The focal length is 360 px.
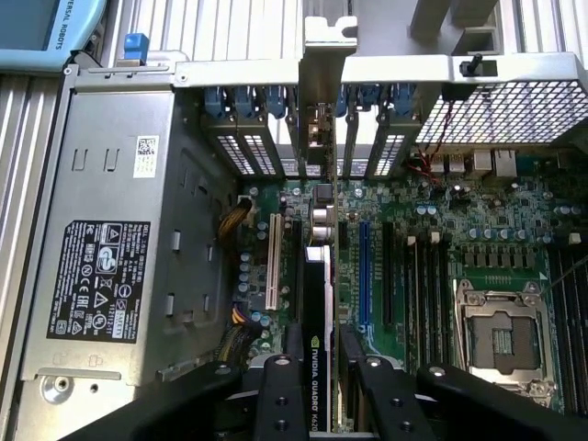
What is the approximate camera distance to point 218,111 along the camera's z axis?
0.239 meters

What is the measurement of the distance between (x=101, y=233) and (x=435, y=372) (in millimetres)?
180

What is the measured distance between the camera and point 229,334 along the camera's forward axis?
24.9cm

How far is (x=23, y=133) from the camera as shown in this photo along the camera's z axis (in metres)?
0.406

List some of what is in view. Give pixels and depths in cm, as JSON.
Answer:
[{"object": "gpu", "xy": [316, 312], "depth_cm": 15.6}]

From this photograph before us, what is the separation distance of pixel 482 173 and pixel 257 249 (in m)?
0.211

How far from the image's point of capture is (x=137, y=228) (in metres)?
0.200

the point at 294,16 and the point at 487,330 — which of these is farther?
the point at 294,16

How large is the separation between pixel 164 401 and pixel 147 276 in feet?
0.375

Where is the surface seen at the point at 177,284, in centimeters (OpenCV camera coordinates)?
(-7.3, 3.7, 22.6)

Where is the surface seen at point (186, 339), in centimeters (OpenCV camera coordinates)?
(-7.2, 7.6, 23.9)

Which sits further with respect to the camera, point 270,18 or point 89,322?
point 270,18

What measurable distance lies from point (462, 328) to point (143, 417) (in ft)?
0.949

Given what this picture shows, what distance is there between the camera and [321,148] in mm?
188

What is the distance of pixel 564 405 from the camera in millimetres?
289

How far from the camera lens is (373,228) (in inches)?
13.09

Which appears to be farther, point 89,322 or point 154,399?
point 89,322

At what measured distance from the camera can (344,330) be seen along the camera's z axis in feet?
0.498
